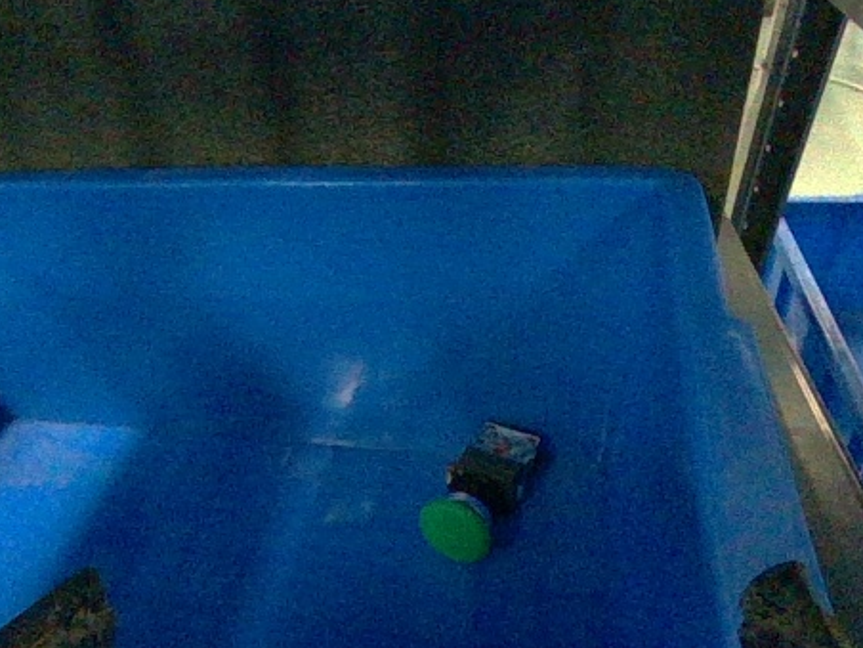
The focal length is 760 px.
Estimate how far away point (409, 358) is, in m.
0.378
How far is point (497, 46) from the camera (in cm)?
29.3
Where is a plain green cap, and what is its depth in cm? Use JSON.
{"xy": [455, 528], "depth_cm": 35.4}
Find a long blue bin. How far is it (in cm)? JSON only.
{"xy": [243, 366], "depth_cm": 41.3}
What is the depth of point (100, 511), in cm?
42.8
